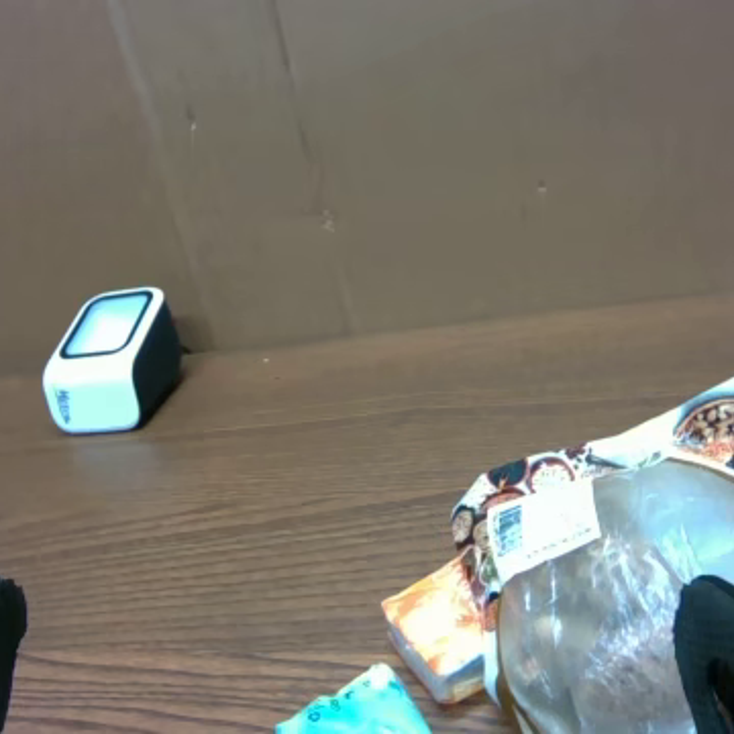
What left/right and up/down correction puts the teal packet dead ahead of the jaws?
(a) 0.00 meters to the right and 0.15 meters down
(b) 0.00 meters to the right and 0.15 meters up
(a)
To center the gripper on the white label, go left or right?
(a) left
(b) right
(b)
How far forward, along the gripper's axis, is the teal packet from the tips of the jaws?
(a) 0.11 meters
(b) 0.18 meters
(a)
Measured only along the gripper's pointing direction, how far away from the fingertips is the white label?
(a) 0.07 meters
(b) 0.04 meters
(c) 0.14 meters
(c)
